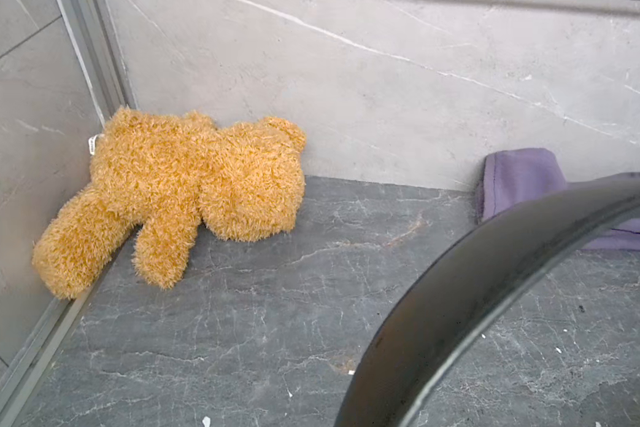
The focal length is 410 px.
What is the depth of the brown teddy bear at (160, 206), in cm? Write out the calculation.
Real span ≈ 23.7 cm
Edges: (68, 201), (296, 214)
Span in the image = √((296 − 68)² + (214 − 201)²) = 228 px
Depth = focal length × real span / span in the image = 410 × 23.7 / 228 = 42.6 cm
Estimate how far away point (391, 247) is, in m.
0.48
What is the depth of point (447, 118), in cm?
51.2
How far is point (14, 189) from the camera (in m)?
0.40
